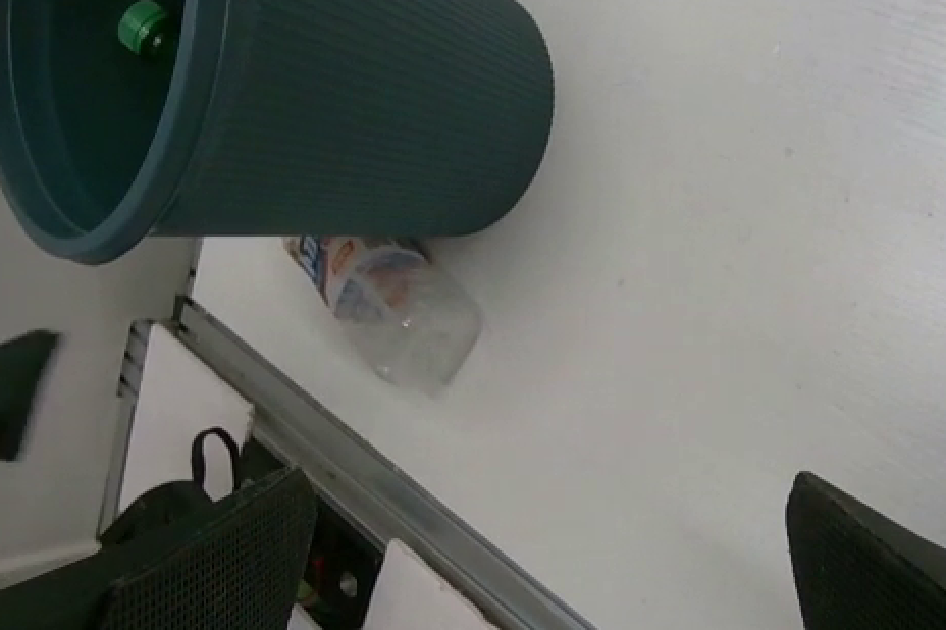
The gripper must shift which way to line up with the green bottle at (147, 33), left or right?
Left.

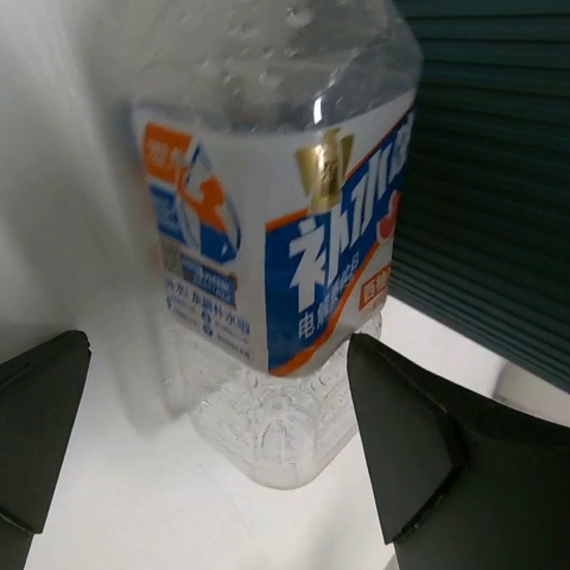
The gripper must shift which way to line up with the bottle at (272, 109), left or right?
Right.

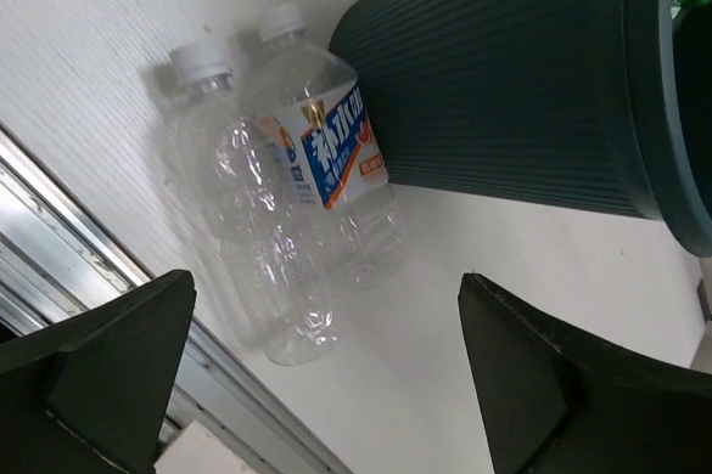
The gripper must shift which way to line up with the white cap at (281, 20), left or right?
Left.

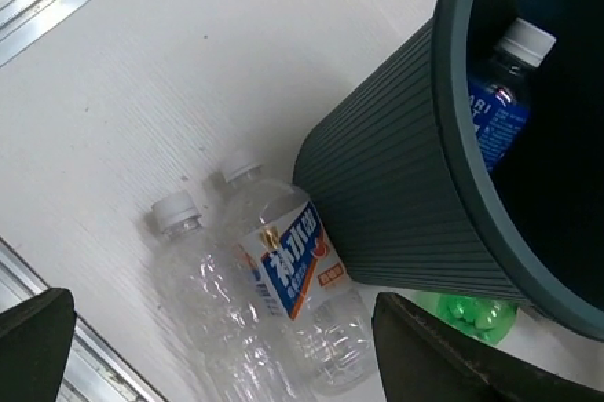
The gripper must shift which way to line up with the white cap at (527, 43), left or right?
Right.

